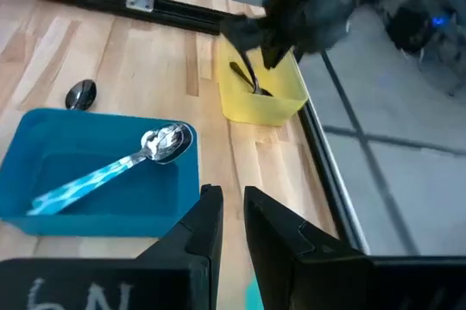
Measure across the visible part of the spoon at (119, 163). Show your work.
True span ≈ 18.5 cm
Opposite edges: (32, 203), (192, 131)
Span in the image = √((192 - 32)² + (203 - 131)²) = 175 px
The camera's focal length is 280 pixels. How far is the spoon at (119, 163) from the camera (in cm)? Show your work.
Depth = focal length · true span / span in the image = 280 · 18.5 / 175 = 29.6 cm
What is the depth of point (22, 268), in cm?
3.5
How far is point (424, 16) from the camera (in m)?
2.76
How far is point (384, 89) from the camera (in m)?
2.38
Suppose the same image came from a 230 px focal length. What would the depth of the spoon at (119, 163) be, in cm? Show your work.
Depth = focal length · true span / span in the image = 230 · 18.5 / 175 = 24.3 cm
